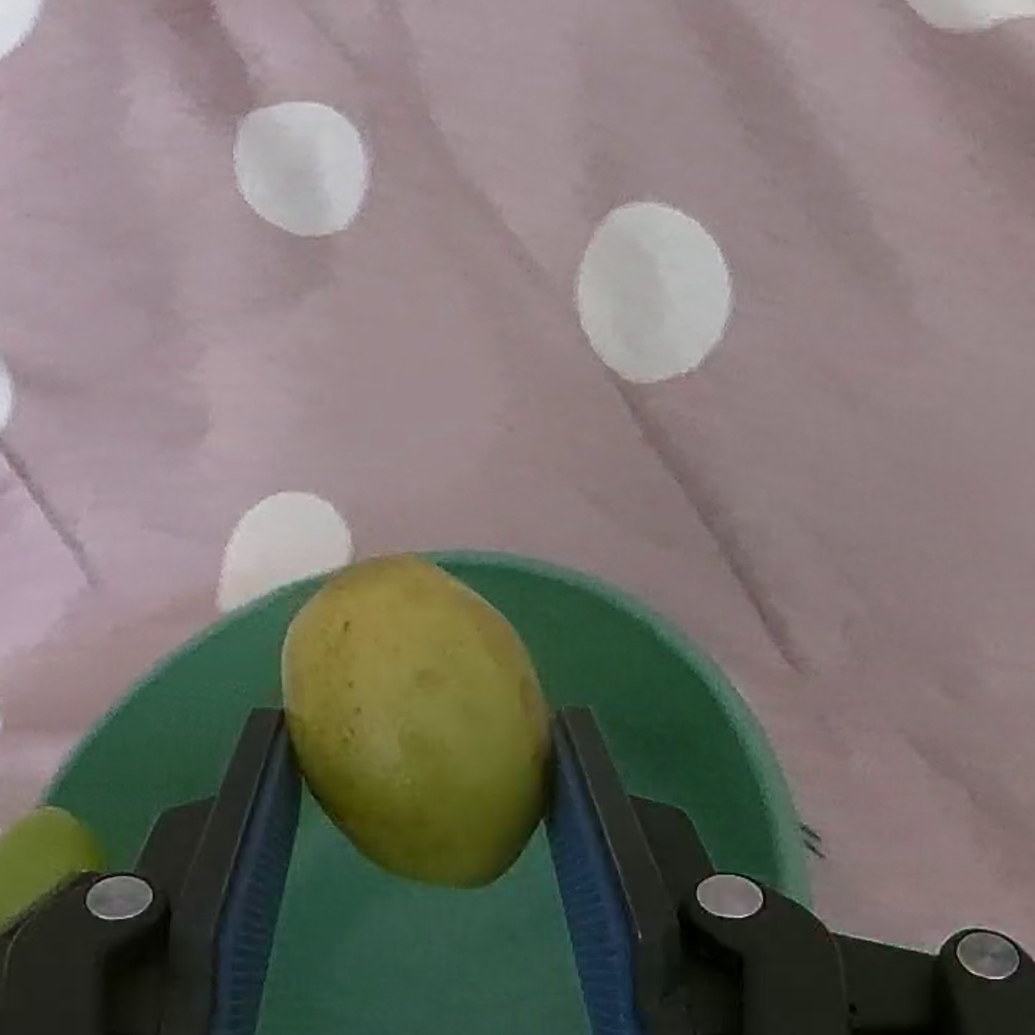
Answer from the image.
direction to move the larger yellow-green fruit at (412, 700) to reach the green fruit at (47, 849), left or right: left
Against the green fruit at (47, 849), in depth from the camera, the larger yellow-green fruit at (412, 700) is closer.
